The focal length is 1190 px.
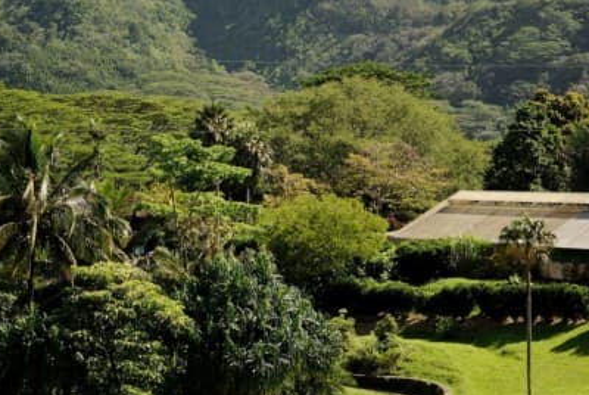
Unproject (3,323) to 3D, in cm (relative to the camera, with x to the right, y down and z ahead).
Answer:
(-896, 387, 3650)

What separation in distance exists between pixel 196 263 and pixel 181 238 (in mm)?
5162

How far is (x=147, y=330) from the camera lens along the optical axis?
36833 millimetres

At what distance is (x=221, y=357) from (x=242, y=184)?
33.2 m

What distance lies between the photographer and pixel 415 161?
250ft

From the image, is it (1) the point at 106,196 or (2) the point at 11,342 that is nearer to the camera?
(2) the point at 11,342

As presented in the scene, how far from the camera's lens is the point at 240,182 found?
2561 inches

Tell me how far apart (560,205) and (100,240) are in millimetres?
27054

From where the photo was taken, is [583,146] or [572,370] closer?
[572,370]

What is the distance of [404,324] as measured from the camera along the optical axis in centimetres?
5322

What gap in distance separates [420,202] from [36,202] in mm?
36615

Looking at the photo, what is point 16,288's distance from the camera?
4139 cm

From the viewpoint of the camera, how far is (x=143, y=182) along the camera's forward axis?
7243cm

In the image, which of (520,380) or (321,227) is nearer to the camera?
(520,380)

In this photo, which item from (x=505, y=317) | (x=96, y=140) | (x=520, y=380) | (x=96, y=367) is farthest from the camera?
(x=96, y=140)

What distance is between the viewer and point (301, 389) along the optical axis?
39.0 m

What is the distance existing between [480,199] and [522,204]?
2.86m

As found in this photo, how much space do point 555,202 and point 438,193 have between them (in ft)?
48.8

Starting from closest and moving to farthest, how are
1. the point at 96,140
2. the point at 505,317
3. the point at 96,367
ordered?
the point at 96,367, the point at 505,317, the point at 96,140

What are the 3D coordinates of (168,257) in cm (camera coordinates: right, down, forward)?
(-466, 220, 4393)

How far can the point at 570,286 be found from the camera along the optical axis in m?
47.3

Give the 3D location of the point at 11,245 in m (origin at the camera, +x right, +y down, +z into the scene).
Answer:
(-9.39, 1.59, 39.12)

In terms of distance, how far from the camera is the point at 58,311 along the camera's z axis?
120 ft
